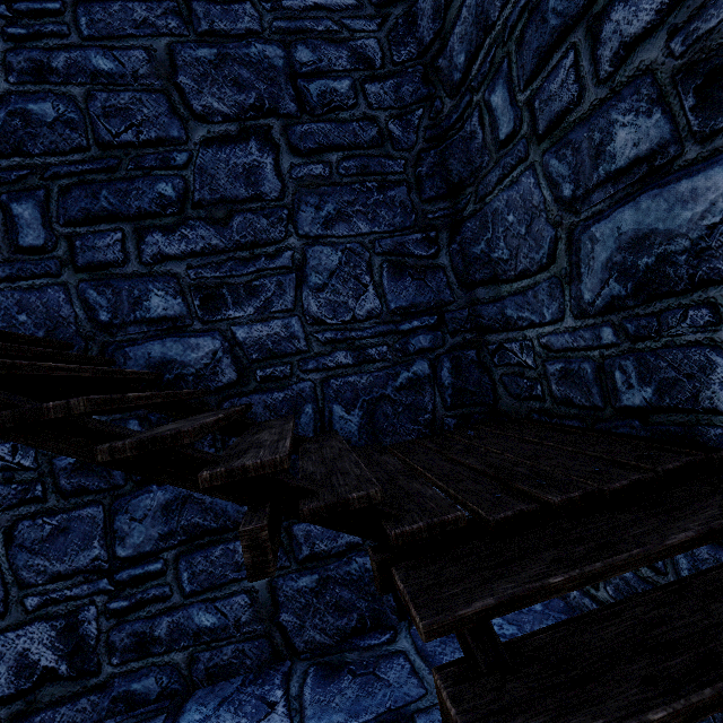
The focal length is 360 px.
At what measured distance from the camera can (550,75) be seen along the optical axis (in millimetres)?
2361

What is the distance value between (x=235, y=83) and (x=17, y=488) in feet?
13.5

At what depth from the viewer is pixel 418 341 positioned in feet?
12.0

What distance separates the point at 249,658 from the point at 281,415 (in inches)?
85.0

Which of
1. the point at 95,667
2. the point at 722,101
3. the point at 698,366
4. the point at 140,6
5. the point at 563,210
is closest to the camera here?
the point at 722,101

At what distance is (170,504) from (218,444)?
0.64 m

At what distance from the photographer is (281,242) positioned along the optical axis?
349 centimetres

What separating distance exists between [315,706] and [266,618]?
0.79 meters

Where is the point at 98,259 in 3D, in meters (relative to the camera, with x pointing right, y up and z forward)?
(-2.33, 0.91, 3.20)

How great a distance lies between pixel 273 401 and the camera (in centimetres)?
338

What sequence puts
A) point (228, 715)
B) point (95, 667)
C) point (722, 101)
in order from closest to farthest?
point (722, 101) < point (228, 715) < point (95, 667)

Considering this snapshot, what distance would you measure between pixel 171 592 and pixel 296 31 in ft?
17.9

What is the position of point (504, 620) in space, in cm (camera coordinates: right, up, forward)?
(128, -231, 323)

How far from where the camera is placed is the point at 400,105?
12.4 feet

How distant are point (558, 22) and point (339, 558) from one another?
172 inches

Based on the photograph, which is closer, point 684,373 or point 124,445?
point 124,445

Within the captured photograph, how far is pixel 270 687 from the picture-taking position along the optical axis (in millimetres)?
3010

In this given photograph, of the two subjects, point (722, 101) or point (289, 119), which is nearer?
point (722, 101)

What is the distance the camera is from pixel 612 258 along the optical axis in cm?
218

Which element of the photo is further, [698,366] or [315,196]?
[315,196]

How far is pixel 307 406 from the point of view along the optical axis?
135 inches

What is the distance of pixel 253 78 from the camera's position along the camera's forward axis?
3533mm

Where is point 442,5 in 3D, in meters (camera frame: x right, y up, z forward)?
(0.76, 3.35, 3.40)
